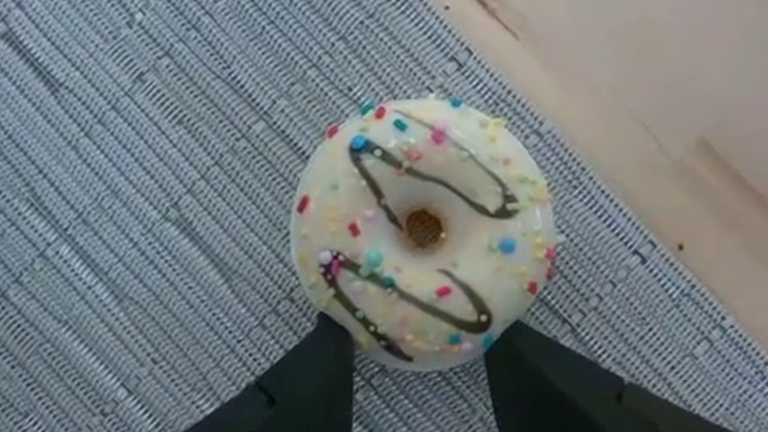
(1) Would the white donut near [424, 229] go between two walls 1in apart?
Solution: no
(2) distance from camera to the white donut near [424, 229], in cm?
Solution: 10.0cm
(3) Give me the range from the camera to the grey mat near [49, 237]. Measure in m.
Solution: 0.117m
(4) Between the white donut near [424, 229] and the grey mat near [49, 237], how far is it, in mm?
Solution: 81mm
